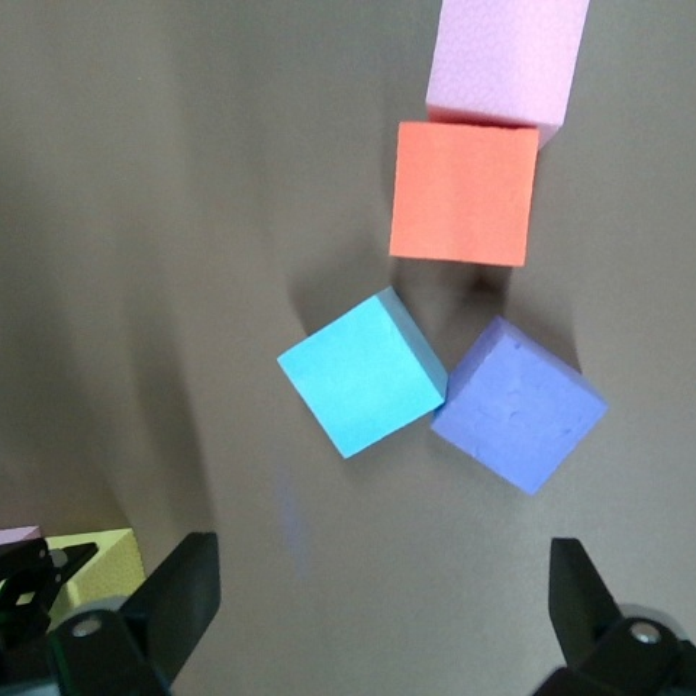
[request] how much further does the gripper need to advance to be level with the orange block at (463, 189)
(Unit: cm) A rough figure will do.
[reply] Estimated 10cm.
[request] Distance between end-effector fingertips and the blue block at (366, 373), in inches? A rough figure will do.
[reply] 5in away.
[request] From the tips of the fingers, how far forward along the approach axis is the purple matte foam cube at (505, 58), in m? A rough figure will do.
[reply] Estimated 0.09m.
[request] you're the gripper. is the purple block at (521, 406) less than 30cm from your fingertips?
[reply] Yes
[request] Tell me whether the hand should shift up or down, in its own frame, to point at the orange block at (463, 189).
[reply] In the end effector's frame, pointing straight at the orange block at (463, 189) requires the gripper to move up.
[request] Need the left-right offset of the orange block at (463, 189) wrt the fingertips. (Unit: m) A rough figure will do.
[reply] Approximately 0.03m to the right.
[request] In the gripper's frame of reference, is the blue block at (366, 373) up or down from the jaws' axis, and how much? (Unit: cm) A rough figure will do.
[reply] The gripper's vertical error to the blue block at (366, 373), expressed in its own frame, is 4cm up.
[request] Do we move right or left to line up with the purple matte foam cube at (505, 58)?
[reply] Right, judging by the image.
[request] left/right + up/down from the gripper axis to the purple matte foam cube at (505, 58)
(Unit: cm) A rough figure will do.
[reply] It's 5cm to the right and 18cm up in the gripper's frame.
